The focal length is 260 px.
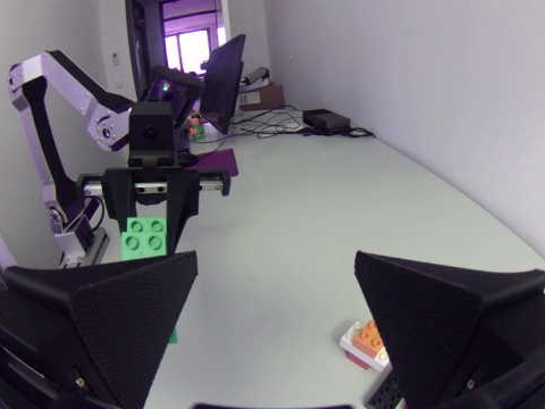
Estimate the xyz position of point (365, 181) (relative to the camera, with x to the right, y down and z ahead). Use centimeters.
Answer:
(24.1, -5.9, 64.3)

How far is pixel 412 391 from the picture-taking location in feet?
0.184

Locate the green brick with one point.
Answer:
(145,236)

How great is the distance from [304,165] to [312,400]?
632 millimetres

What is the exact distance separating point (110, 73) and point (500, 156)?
3117 millimetres

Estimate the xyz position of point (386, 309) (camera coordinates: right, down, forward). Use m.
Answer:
(0.040, 0.037, 0.079)

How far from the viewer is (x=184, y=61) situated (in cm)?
365.3

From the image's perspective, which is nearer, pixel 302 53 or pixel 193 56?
pixel 302 53

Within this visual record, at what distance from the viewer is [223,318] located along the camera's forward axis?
1.120 feet

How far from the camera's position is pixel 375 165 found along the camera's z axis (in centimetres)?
71.7

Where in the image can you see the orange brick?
(372, 336)

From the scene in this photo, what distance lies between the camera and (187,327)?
328 millimetres

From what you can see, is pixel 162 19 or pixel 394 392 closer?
pixel 394 392

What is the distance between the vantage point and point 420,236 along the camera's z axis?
43.7cm

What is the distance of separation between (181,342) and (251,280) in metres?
0.151

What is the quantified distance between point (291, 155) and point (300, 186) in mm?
230

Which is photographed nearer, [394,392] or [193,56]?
[394,392]

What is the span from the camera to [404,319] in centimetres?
6.8

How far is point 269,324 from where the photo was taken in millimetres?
328
